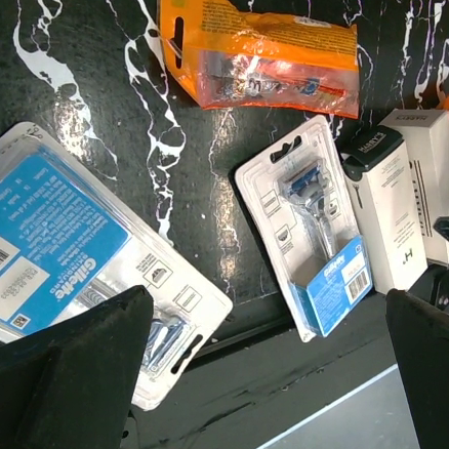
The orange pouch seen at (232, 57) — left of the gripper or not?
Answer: yep
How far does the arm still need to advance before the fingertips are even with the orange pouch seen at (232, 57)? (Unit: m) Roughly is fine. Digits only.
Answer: 0.17
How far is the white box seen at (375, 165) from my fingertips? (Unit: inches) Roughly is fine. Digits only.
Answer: 9
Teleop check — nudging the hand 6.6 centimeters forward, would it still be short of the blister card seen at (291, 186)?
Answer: yep
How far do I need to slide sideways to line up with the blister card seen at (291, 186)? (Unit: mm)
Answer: right by 13
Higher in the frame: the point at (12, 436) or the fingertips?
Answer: the fingertips
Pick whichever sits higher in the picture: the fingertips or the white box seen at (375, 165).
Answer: the white box seen at (375, 165)
